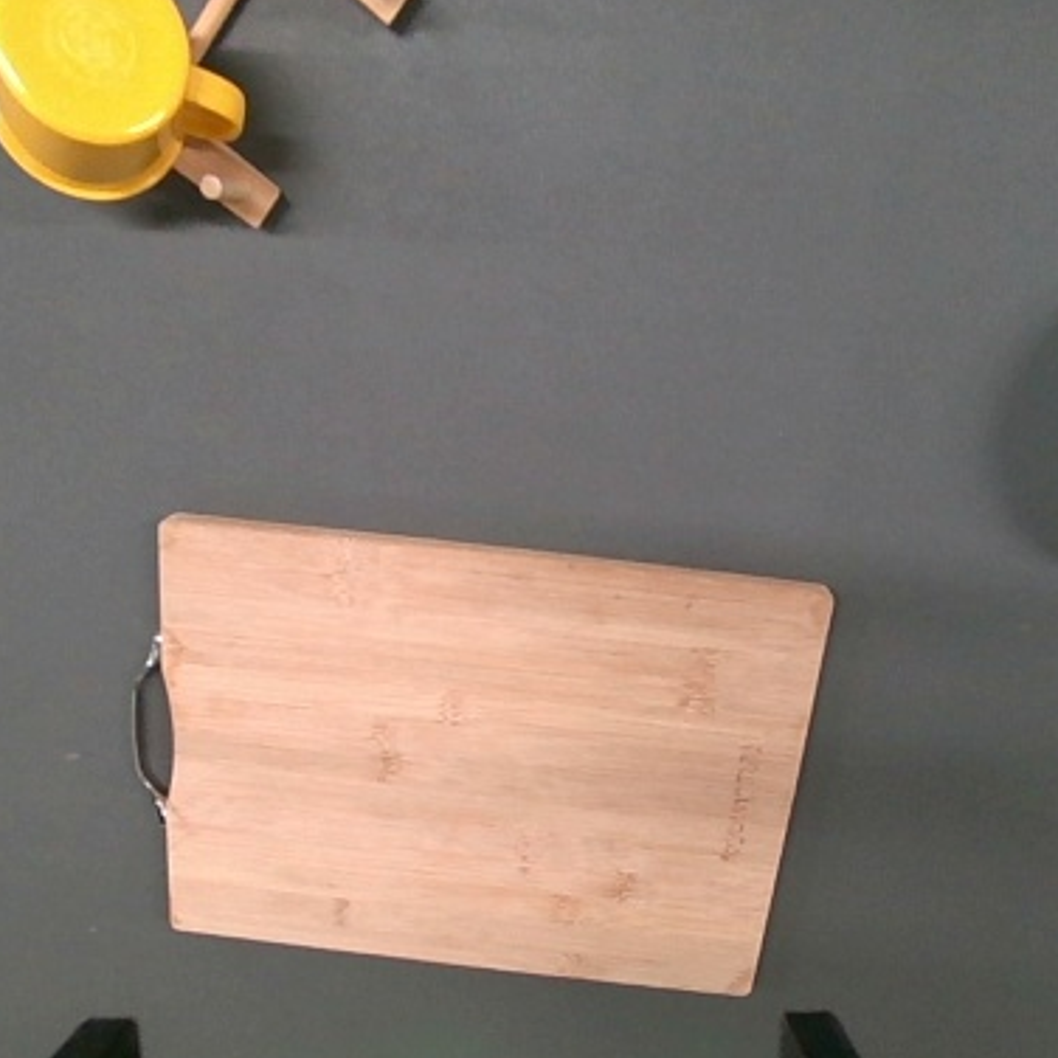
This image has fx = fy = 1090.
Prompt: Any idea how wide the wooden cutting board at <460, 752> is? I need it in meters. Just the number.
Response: 0.323

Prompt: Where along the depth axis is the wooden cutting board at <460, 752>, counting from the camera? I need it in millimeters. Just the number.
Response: 565

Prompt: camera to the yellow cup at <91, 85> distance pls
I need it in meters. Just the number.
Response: 0.379

